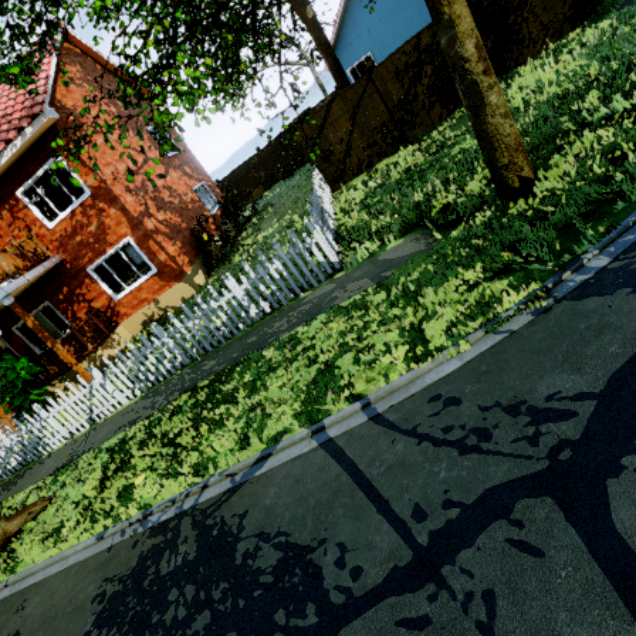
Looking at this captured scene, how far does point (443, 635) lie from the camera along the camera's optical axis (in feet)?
9.08

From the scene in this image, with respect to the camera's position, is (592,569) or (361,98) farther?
(361,98)

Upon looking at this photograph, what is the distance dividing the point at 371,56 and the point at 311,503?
26503 mm

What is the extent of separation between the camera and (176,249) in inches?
609

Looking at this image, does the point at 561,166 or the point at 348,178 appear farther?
the point at 348,178

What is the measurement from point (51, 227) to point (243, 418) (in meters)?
11.4

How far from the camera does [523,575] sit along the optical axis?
111 inches

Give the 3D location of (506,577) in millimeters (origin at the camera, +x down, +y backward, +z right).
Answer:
(1612, -2855, 1154)

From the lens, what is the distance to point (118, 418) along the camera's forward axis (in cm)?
986

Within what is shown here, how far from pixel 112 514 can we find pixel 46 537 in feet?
6.13

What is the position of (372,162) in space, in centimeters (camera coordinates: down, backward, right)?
(-494, -1490, 168)

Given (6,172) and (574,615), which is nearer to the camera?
(574,615)

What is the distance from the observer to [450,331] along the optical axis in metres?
5.41

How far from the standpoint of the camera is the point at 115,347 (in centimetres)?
1465

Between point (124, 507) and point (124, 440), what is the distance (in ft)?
7.42

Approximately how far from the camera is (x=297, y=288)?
910 centimetres

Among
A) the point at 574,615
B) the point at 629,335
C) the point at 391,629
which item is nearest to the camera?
the point at 574,615

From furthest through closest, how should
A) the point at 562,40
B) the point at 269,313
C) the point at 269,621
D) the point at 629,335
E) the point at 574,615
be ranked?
1. the point at 562,40
2. the point at 269,313
3. the point at 629,335
4. the point at 269,621
5. the point at 574,615

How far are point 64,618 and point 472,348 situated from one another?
571 centimetres

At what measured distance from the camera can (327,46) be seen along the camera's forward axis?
1634 cm

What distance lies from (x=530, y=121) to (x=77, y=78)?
1484 cm

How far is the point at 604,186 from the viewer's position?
227 inches

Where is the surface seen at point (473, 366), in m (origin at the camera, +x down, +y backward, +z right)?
(0.50, -4.67, 1.54)
